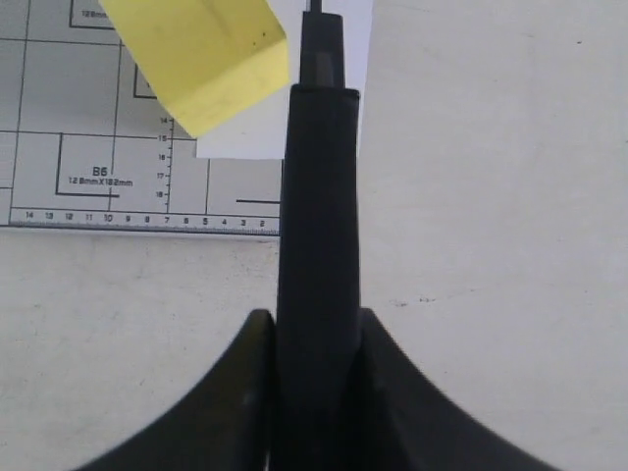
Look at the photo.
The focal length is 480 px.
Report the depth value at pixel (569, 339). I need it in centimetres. Pixel (569, 339) has a depth from the camera of 30 centimetres.
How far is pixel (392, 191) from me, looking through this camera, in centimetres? The depth of pixel (392, 191) is 30 centimetres.
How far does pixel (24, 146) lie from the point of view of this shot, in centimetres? Pixel (24, 146) is at a depth of 26 centimetres.
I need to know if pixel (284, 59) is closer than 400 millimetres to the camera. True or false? True
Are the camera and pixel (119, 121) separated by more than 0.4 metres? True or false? False
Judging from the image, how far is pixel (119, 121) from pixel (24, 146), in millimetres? A straight line from pixel (119, 121) to pixel (24, 146) would be 51 millimetres long.
